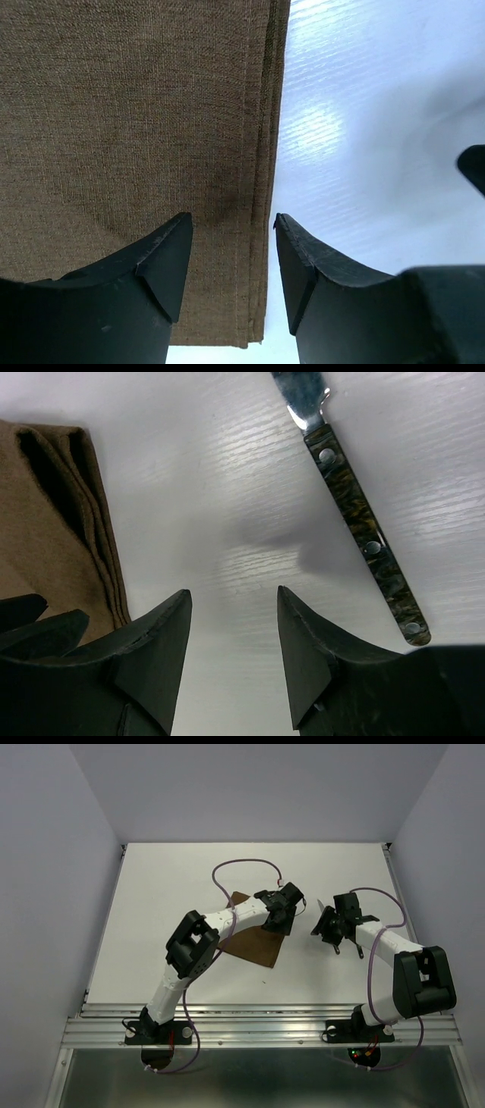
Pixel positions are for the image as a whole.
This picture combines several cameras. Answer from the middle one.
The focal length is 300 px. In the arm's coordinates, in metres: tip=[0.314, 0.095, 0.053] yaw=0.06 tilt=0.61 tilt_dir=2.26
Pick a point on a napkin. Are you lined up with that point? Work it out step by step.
Napkin: at (53, 524)
Spot straight below the gripper: (254, 571)
Offset right in the image ≈ -0.154 m
Offset up in the image ≈ 0.016 m
Image right, in the arm's axes = (cos(yaw), sin(yaw)) = (cos(0.06), sin(0.06)) = (0.998, 0.060)
Image up, in the arm's axes = (-sin(yaw), cos(yaw)) = (-0.060, 0.998)
Move = offset right · image right + offset up · image up = -0.154 · (0.998, 0.060) + 0.016 · (-0.060, 0.998) = (-0.155, 0.007) m
Goal = tip + move = (0.314, 0.095) + (-0.155, 0.007) = (0.159, 0.102) m
Length of the move = √((-0.155)² + 0.007²) = 0.155 m
Lined up (within 0.02 m)? 0.155 ≥ 0.02, so no
